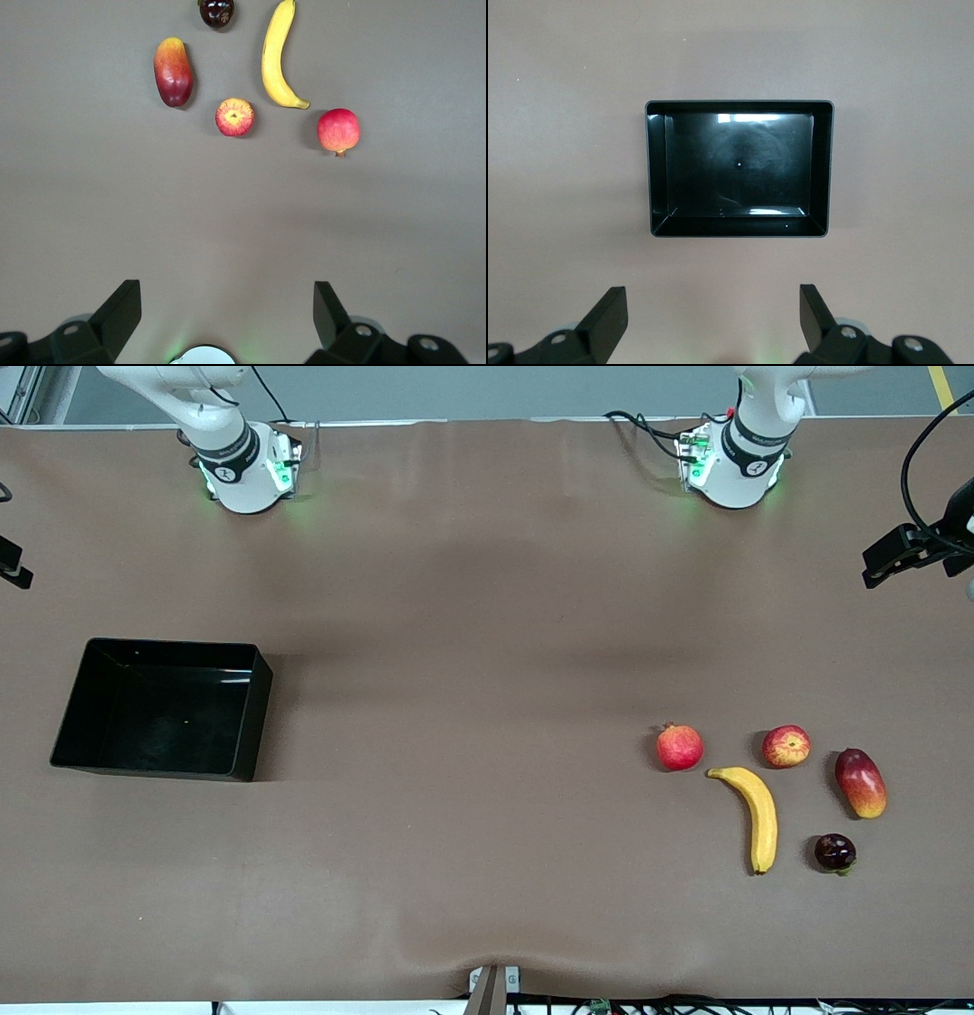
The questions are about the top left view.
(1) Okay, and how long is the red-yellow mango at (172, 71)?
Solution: 11.7 centimetres or so.
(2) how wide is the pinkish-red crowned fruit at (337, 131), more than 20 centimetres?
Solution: no
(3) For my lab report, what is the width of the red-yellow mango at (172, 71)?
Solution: I'd put it at 6.7 centimetres.
